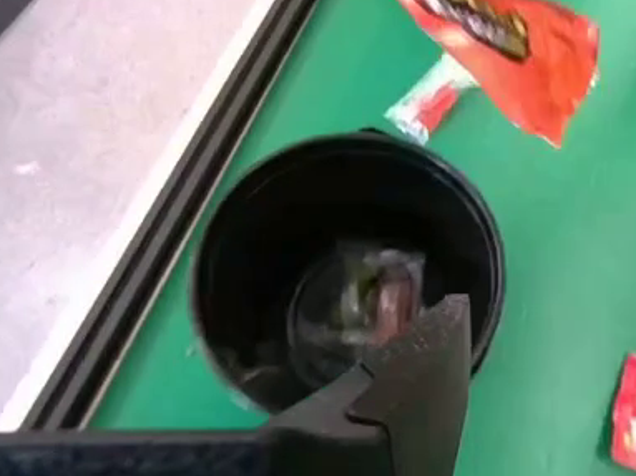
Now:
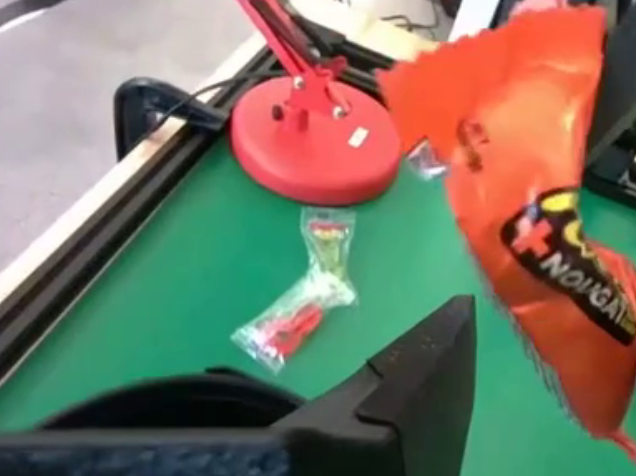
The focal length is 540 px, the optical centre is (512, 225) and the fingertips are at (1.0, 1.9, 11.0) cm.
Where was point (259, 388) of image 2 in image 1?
[405, 147]
